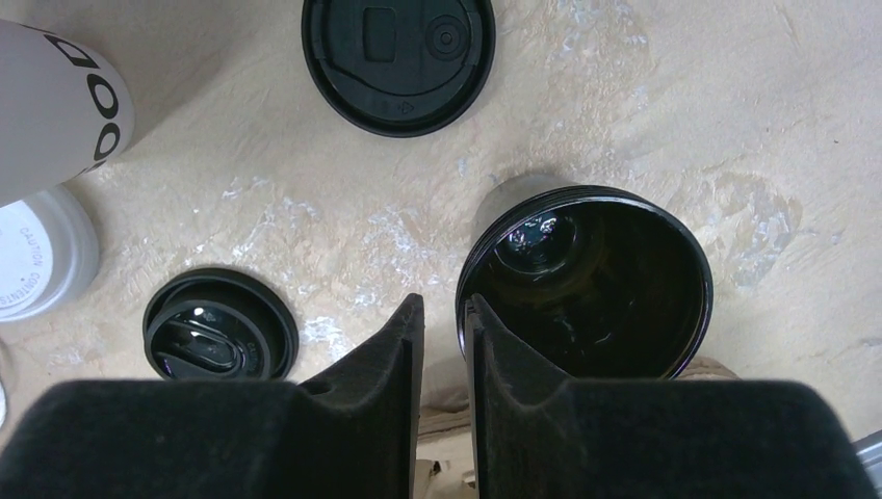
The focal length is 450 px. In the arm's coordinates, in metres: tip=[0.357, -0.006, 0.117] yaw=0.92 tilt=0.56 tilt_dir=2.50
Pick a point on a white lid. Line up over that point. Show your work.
White lid: at (47, 231)
Spot straight below the gripper: (447, 220)
Offset right in the picture ≈ -0.200 m
Offset up in the picture ≈ 0.004 m
Picture right, in the arm's axes = (cos(yaw), sin(yaw)) = (cos(0.92), sin(0.92)) = (0.606, 0.796)
Picture up, in the arm's axes = (-sin(yaw), cos(yaw)) = (-0.796, 0.606)
Move = offset right × picture right + offset up × picture up = -0.200 × (0.606, 0.796) + 0.004 × (-0.796, 0.606) = (-0.124, -0.157) m
Target = tip + move = (0.357, -0.006) + (-0.124, -0.157) = (0.233, -0.163) m
Distance to move = √((-0.124)² + (-0.157)²) = 0.200 m
Lined up before the move (within 0.02 m)? 0.200 ≥ 0.02, so no
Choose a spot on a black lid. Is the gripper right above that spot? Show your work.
Black lid: at (399, 52)
Spot straight below the gripper: (447, 220)
Offset right in the picture ≈ -0.021 m
Offset up in the picture ≈ 0.083 m
Picture right, in the arm's axes = (cos(yaw), sin(yaw)) = (cos(0.92), sin(0.92)) = (0.606, 0.796)
Picture up, in the arm's axes = (-sin(yaw), cos(yaw)) = (-0.796, 0.606)
Move = offset right × picture right + offset up × picture up = -0.021 × (0.606, 0.796) + 0.083 × (-0.796, 0.606) = (-0.079, 0.034) m
Target = tip + move = (0.357, -0.006) + (-0.079, 0.034) = (0.278, 0.028) m
Distance to move = √((-0.079)² + 0.034²) = 0.086 m
Lined up (within 0.02 m)? 0.086 ≥ 0.02, so no
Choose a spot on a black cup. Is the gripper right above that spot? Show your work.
Black cup: at (586, 267)
Spot straight below the gripper: (447, 220)
Offset right in the picture ≈ 0.070 m
Offset up in the picture ≈ -0.016 m
Picture right, in the arm's axes = (cos(yaw), sin(yaw)) = (cos(0.92), sin(0.92)) = (0.606, 0.796)
Picture up, in the arm's axes = (-sin(yaw), cos(yaw)) = (-0.796, 0.606)
Move = offset right × picture right + offset up × picture up = 0.070 × (0.606, 0.796) + (-0.016) × (-0.796, 0.606) = (0.055, 0.046) m
Target = tip + move = (0.357, -0.006) + (0.055, 0.046) = (0.412, 0.040) m
Distance to move = √(0.055² + 0.046²) = 0.072 m
Lined up (within 0.02 m)? 0.072 ≥ 0.02, so no
